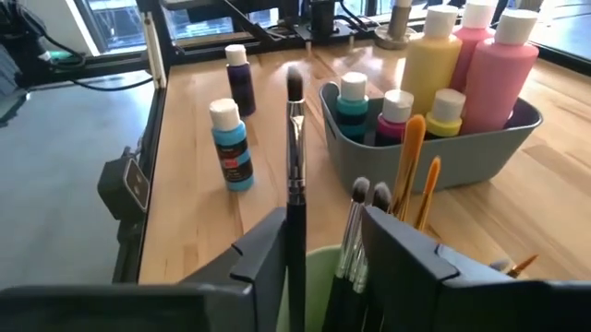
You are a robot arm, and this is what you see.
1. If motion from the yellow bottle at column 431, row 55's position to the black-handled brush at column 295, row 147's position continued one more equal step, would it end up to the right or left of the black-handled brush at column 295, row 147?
left
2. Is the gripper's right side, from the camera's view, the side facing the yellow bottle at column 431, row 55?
yes
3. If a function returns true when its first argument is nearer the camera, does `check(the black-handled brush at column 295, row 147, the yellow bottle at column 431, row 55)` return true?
yes
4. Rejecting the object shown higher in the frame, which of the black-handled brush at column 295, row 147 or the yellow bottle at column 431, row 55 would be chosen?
the black-handled brush
